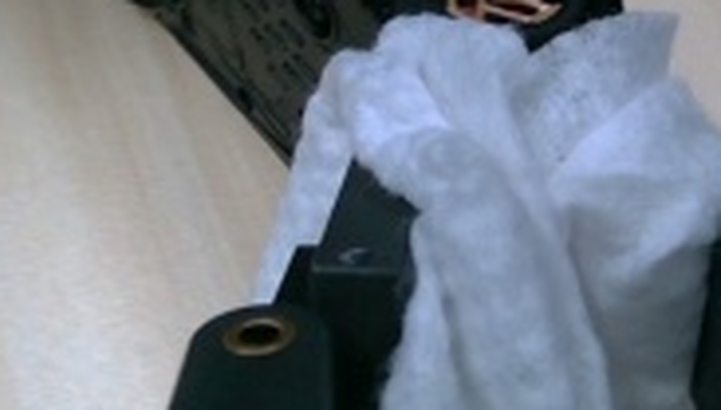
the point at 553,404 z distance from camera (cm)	7.3
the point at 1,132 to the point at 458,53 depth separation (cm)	8.5
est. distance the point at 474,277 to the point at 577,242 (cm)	1.3
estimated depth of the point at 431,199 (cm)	8.1
